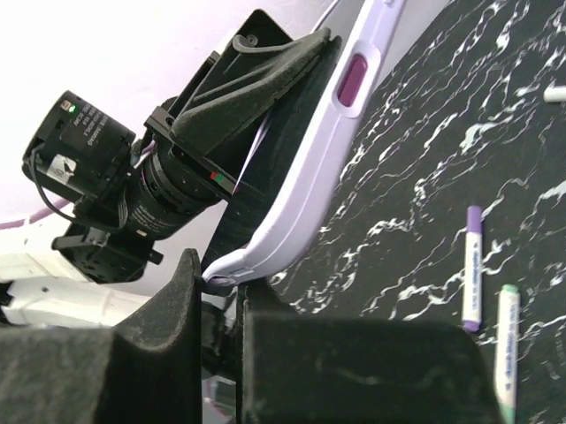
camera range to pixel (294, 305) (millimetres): 546
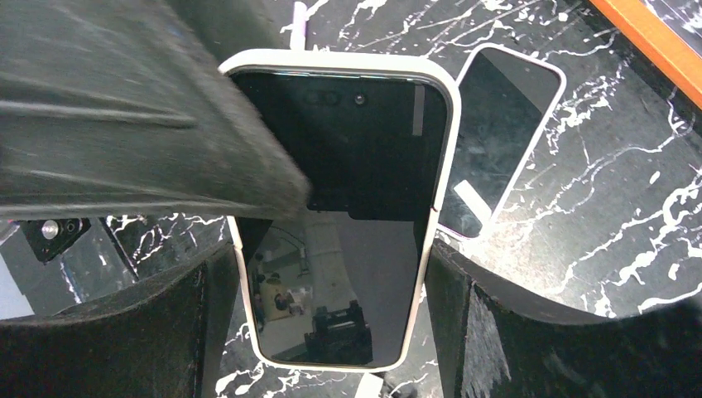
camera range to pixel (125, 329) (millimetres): 68
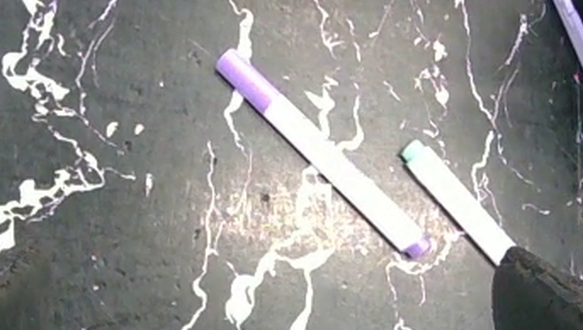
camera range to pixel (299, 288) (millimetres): 316
